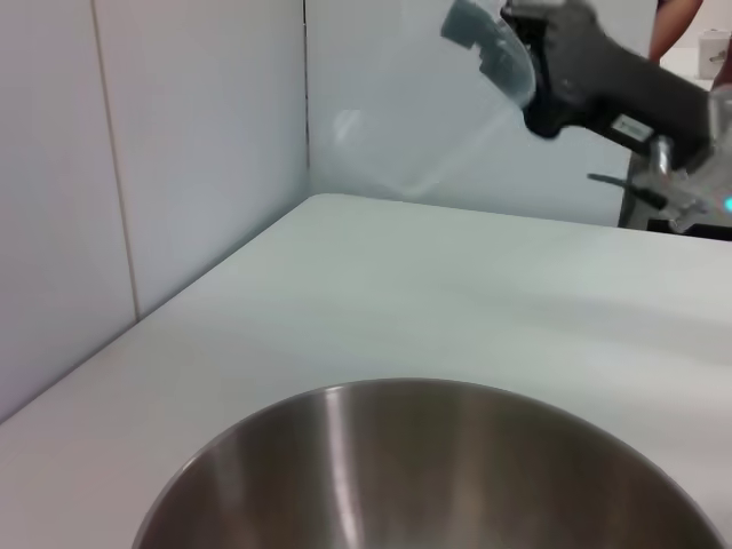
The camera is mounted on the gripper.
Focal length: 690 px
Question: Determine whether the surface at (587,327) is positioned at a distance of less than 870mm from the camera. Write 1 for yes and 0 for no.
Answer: 1

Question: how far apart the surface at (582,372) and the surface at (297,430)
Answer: 278mm

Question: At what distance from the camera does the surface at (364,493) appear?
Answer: 349mm

